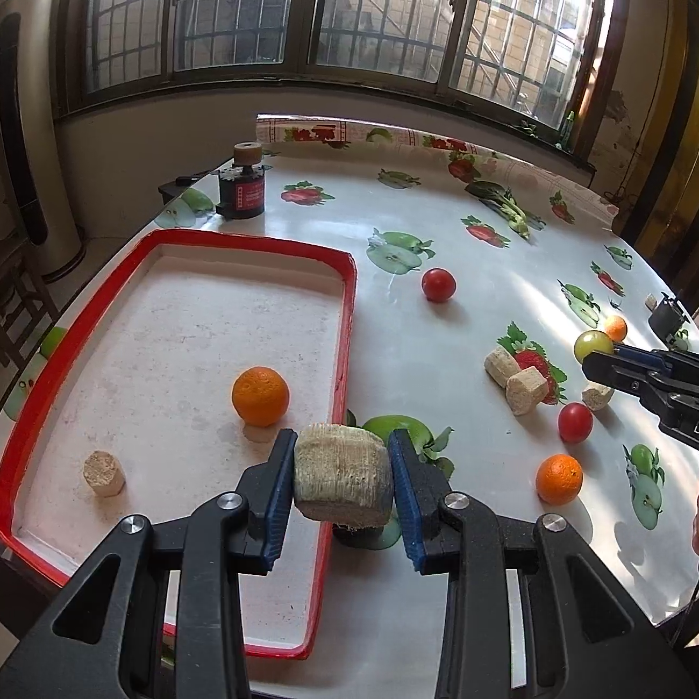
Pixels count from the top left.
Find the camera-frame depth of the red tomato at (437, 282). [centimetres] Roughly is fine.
That's 29 cm.

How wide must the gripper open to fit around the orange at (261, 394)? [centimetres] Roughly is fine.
Somewhere near 3 cm.

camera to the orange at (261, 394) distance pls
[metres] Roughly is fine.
Maybe 0.18 m.

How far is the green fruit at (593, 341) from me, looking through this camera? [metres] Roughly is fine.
0.17 m.

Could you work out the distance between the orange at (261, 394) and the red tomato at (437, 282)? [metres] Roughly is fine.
Around 0.20 m, point to point.

